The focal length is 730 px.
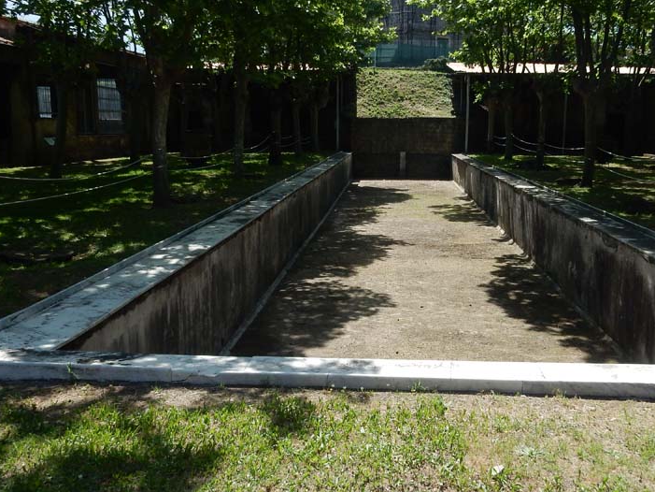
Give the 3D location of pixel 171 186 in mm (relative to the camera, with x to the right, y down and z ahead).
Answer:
(-3308, -1260, 15898)

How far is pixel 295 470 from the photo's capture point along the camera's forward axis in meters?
3.39

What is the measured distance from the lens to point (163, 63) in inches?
486

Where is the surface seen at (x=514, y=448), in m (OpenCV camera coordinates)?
(0.92, 0.99, 3.53)

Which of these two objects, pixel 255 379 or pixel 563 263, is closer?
pixel 255 379

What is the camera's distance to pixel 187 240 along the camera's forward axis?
8.76 metres

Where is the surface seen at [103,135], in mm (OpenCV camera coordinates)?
(-7542, -3733, 25390)

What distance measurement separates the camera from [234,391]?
14.3 feet

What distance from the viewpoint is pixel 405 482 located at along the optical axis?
10.8 ft

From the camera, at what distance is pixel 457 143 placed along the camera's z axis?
1195 inches

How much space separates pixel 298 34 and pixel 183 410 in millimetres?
15773

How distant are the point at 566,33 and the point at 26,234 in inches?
672

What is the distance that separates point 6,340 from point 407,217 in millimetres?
13666

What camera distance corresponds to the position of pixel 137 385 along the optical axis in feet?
14.5

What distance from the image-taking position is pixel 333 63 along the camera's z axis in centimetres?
2149

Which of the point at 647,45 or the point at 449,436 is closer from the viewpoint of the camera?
the point at 449,436

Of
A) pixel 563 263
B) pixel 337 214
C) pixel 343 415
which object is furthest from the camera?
pixel 337 214

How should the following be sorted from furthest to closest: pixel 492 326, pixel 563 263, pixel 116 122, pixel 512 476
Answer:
pixel 116 122 → pixel 563 263 → pixel 492 326 → pixel 512 476

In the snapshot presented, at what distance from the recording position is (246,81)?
703 inches

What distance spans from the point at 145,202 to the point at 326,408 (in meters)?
10.1

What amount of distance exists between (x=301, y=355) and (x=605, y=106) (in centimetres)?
2370

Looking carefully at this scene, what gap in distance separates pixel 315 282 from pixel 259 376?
6941mm

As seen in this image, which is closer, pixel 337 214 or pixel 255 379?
pixel 255 379
